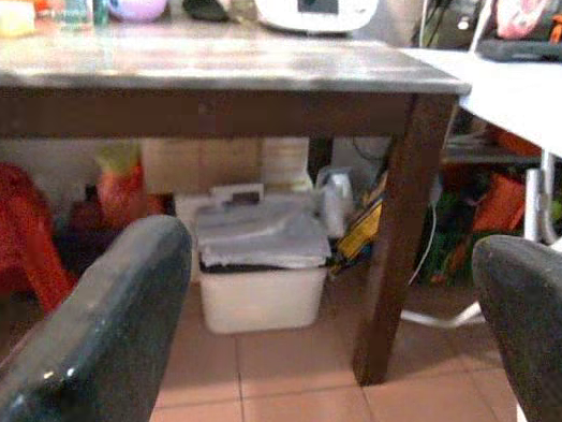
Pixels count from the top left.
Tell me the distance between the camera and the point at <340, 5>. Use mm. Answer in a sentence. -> From the viewpoint of this photo, the point at <340, 5> is 890 mm away.
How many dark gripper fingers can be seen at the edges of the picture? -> two
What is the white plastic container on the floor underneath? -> the table with dark wooden legs
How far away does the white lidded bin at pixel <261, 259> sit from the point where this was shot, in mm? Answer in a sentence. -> The camera's distance to the white lidded bin at pixel <261, 259> comes out to 966 mm.
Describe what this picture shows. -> A slightly blurry indoor view between two dark gripper fingers shows a table with a dark wooden frame, assorted items stored beneath it, and a tiled floor.
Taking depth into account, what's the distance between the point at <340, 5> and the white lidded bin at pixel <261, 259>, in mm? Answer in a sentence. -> A straight line from the point at <340, 5> to the white lidded bin at pixel <261, 259> would be 558 mm long.
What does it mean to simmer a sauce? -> cook it gently just below boiling
